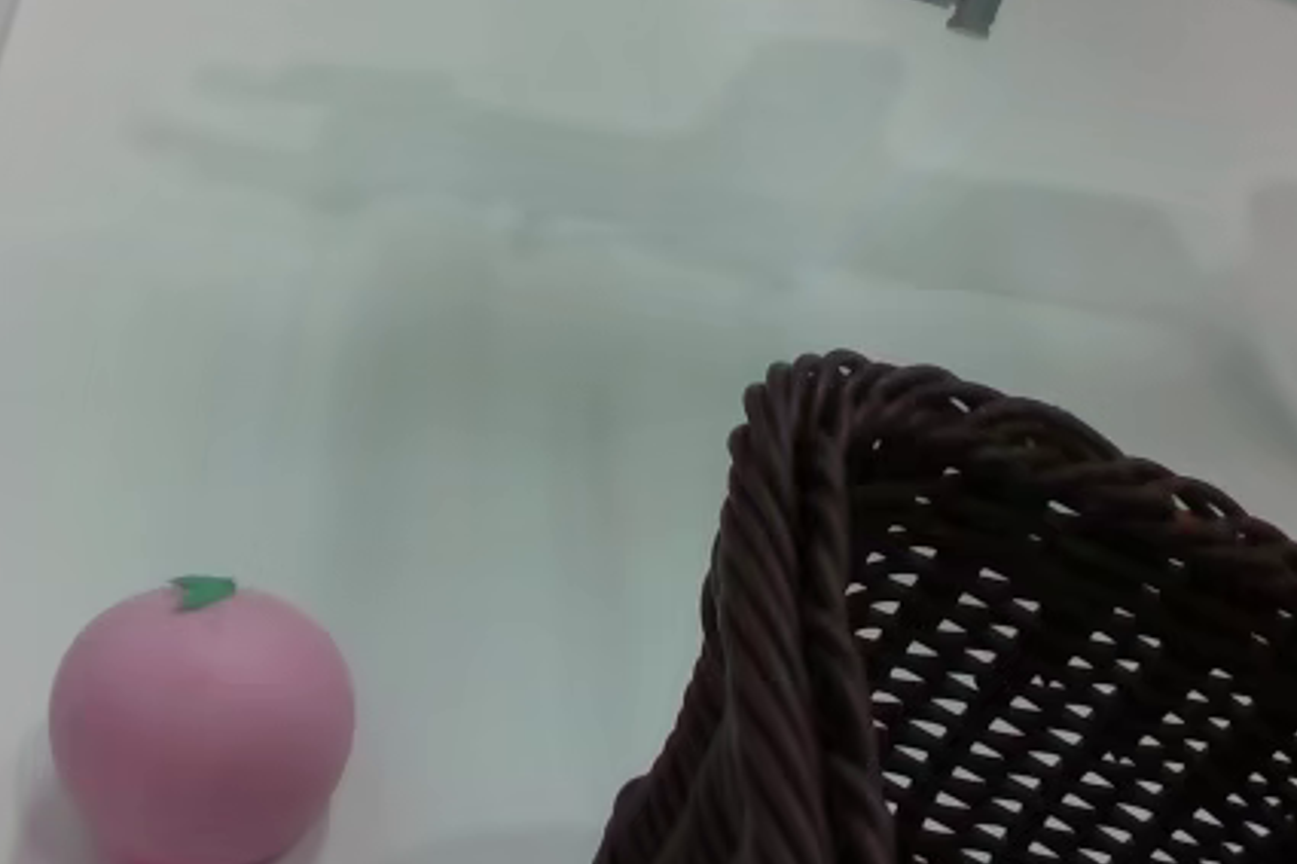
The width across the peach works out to 7 cm.
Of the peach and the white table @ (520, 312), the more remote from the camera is the white table.
